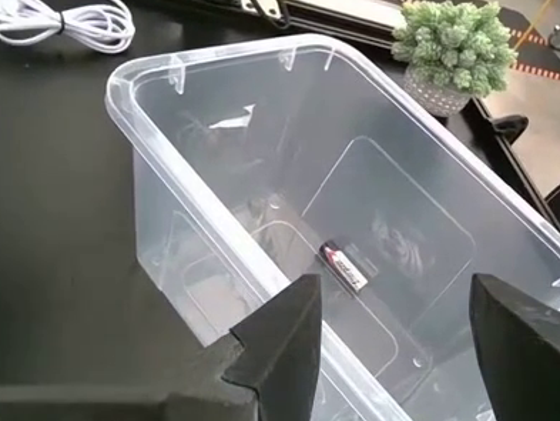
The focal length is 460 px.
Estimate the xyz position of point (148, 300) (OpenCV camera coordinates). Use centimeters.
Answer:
(-9.0, 6.3, 34.0)

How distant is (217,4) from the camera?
0.587m

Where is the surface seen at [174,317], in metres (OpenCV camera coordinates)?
(-0.072, 0.075, 0.336)

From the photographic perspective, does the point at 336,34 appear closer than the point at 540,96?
Yes

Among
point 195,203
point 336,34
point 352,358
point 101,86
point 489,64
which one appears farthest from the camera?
point 336,34

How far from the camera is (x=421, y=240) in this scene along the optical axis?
1.108ft

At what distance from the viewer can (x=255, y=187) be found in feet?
1.326

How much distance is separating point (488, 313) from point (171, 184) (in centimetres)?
16.8

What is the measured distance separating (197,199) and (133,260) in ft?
0.526

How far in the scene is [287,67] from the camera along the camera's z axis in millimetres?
329

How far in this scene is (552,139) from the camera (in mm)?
2680

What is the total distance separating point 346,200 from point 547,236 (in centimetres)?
15.8

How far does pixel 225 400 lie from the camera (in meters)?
0.056

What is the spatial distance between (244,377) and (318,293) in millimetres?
38

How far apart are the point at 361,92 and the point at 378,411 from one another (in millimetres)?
235

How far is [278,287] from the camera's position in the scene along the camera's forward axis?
0.195 meters

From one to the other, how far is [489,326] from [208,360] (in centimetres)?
5.4

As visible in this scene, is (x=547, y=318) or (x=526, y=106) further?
(x=526, y=106)

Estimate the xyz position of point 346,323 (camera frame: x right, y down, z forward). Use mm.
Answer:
(53, 89, 361)

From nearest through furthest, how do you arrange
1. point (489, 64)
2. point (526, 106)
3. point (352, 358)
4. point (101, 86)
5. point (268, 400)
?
point (268, 400)
point (352, 358)
point (101, 86)
point (489, 64)
point (526, 106)

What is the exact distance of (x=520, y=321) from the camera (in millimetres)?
73

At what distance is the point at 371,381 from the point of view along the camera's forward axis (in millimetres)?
179

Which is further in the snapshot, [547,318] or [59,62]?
[59,62]
